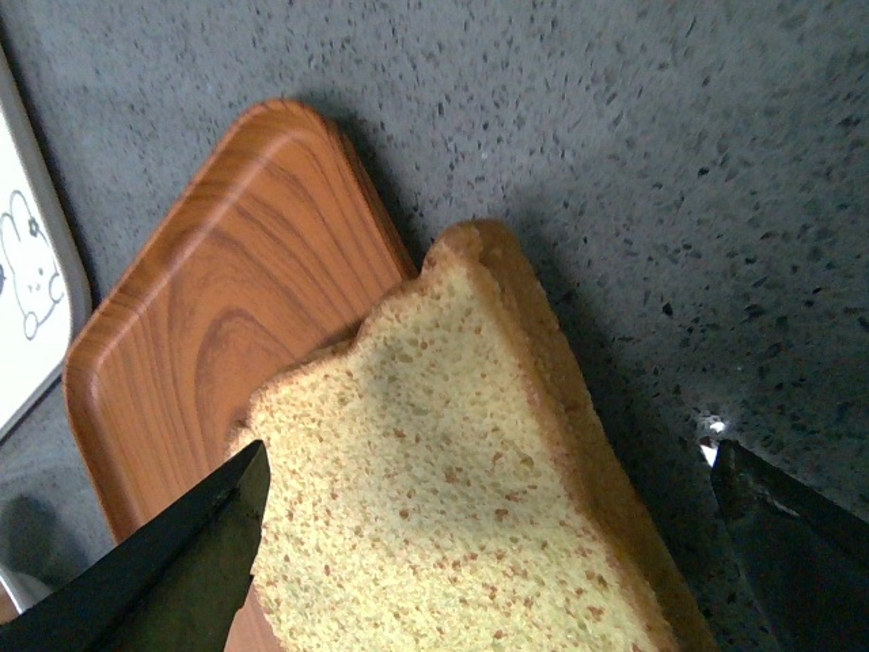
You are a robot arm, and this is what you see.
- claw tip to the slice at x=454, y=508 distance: 0.022 metres
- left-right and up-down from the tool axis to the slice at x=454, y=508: left 0.004 metres, down 0.021 metres
